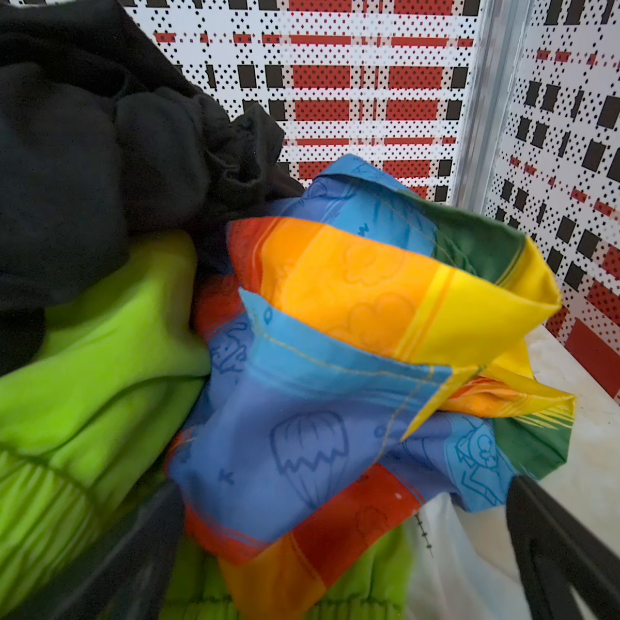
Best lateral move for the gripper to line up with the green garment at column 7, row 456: left.
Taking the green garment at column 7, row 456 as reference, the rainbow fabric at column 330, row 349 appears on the right side in the photo.
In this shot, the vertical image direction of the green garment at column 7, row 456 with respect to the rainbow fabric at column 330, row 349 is down.
